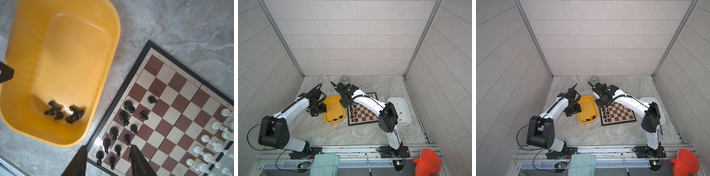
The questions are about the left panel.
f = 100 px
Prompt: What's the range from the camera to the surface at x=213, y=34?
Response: 24.7 centimeters

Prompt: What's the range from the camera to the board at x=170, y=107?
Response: 23.0 centimeters

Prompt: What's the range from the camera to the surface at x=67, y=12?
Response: 21.1 centimeters

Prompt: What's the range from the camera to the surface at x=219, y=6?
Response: 24.4 centimeters

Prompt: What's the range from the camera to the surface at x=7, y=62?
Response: 14.9 centimeters

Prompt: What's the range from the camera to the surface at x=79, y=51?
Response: 21.7 centimeters

